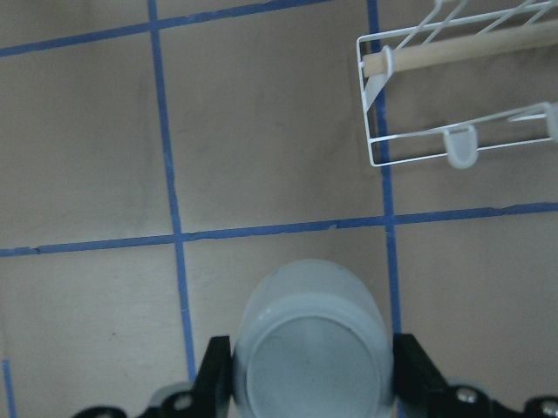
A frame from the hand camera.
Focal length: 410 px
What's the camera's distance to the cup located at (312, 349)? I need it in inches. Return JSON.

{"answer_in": 5.3}

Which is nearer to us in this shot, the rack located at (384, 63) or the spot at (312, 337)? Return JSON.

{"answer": "spot at (312, 337)"}

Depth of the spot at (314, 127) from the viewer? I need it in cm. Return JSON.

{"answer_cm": 44.1}

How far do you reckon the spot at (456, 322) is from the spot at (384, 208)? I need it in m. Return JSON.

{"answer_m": 0.146}

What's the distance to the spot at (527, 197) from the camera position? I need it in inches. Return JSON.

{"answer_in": 16.4}

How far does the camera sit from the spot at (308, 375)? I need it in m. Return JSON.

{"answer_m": 0.136}

